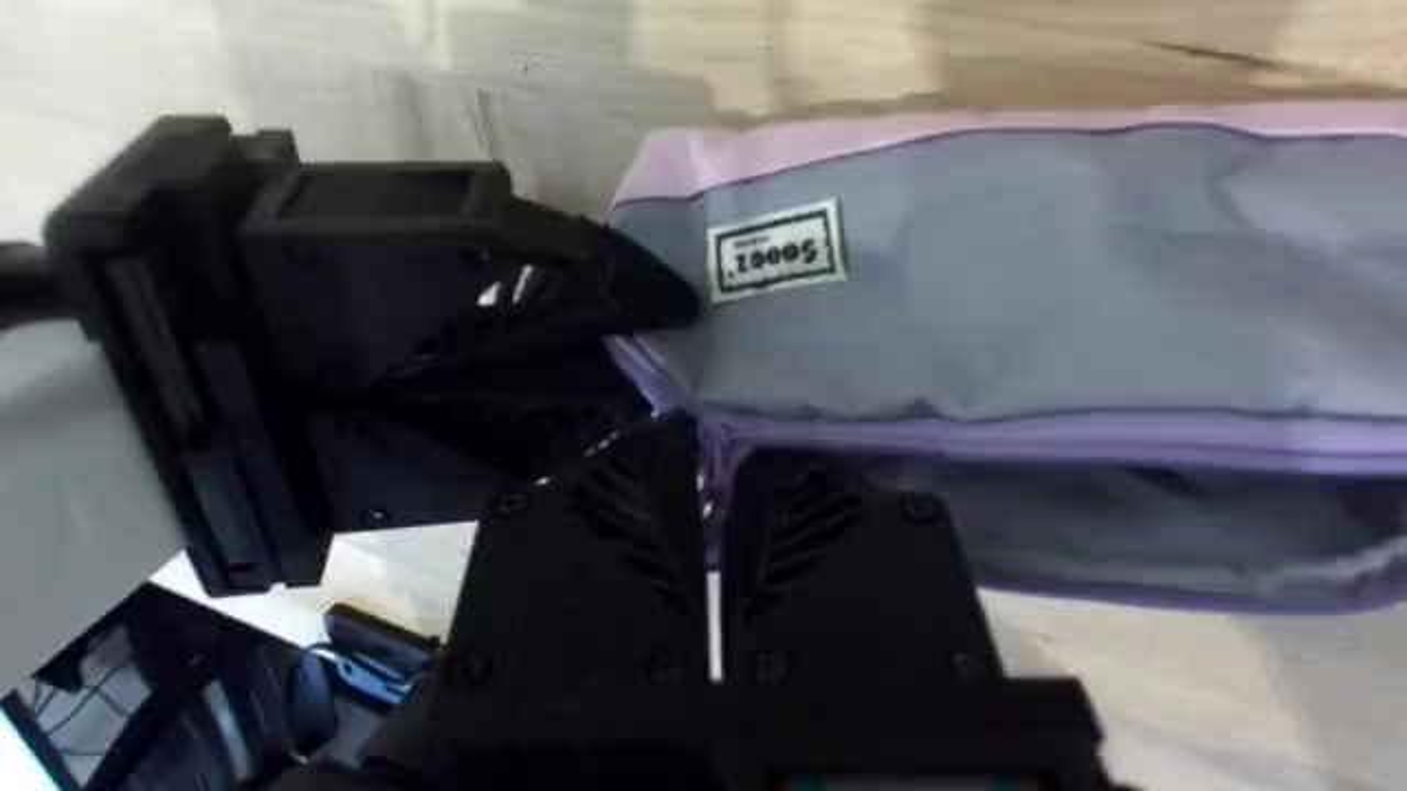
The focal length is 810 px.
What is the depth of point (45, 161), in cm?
38.7
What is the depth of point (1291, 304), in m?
0.15
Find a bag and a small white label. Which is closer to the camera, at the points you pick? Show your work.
Bag: at (1058, 310), depth: about 17.1 cm
Small white label: at (774, 251), depth: about 20.9 cm
Compare the depths: 17.1 < 20.9
Closer: bag
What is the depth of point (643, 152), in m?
0.24
